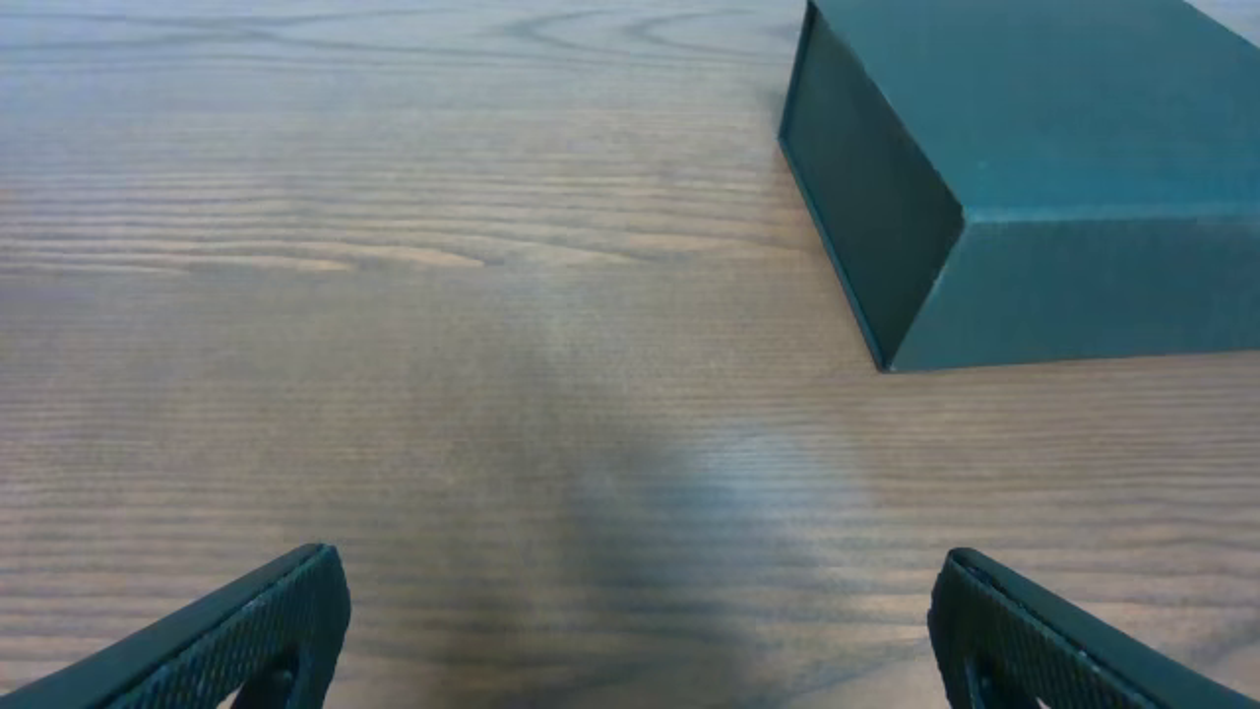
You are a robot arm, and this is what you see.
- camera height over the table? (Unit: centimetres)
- 21.4 cm
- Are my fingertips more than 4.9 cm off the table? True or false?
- true
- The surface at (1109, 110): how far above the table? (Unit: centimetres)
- 8.6 cm
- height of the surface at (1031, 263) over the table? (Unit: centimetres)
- 6.3 cm
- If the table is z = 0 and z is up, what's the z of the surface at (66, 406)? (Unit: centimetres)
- 0.0 cm
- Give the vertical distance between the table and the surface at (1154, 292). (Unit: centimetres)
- 4.4 cm
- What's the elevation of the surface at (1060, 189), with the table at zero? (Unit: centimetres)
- 8.5 cm
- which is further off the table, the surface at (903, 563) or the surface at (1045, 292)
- the surface at (1045, 292)
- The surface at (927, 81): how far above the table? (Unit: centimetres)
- 8.6 cm
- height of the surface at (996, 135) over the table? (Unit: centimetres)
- 8.6 cm
